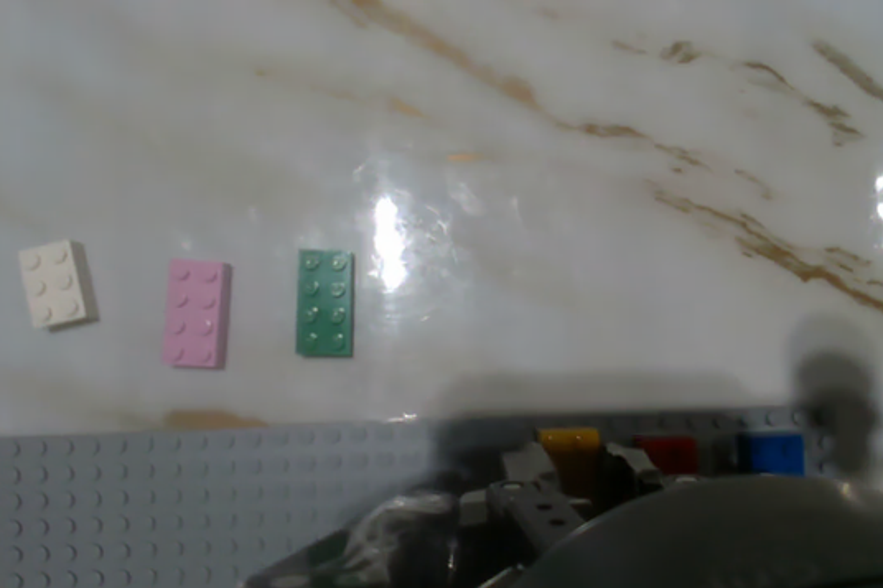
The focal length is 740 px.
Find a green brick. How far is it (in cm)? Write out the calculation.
Position in the image: (323, 303)
Edge pixels: (324, 251), (324, 356)
Span in pixels = 356 - 251 = 105 px
Actual span ≈ 3.2 cm
Distance = focal length · actual span / span in pixels = 740 · 3.2 / 105 = 22.6 cm
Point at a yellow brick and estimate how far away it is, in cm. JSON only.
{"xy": [567, 440], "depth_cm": 20.0}
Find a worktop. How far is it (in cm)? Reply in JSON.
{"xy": [565, 165], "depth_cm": 23.7}
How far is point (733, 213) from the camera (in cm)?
23.8
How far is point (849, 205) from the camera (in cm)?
23.9
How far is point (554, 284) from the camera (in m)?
0.23
